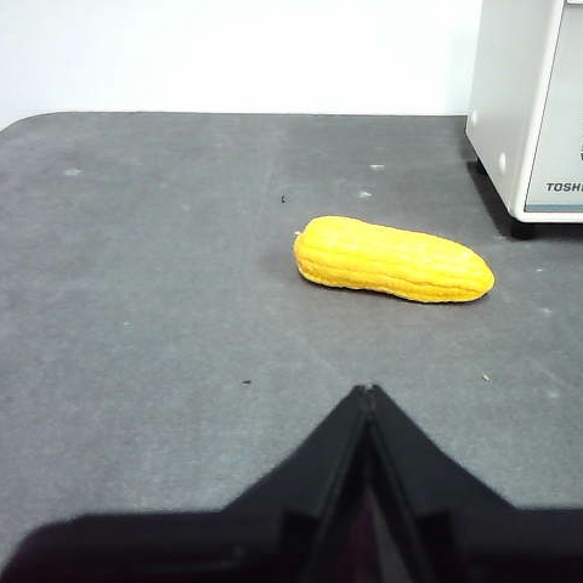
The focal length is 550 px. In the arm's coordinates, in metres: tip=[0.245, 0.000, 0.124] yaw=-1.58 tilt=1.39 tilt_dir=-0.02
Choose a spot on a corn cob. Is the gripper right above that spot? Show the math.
Corn cob: at (394, 258)
Going straight down, the gripper lands: below the image
Error right in the image ≈ 0.019 m
Error up in the image ≈ 0.225 m
Image right, in the arm's axes = (cos(yaw), sin(yaw)) = (cos(-1.58), sin(-1.58)) = (-0.009, -1.000)
Image up, in the arm's axes = (-sin(yaw), cos(yaw)) = (1.000, -0.009)
Move = error right × image right + error up × image up = 0.019 × (-0.009, -1.000) + 0.225 × (1.000, -0.009) = (0.225, -0.021) m
New position = tip + move = (0.245, 0.000) + (0.225, -0.021) = (0.470, -0.021) m
Distance to move = √(0.225² + (-0.021)²) = 0.226 m
Lined up (within 0.02 m)? 0.226 ≥ 0.02, so no
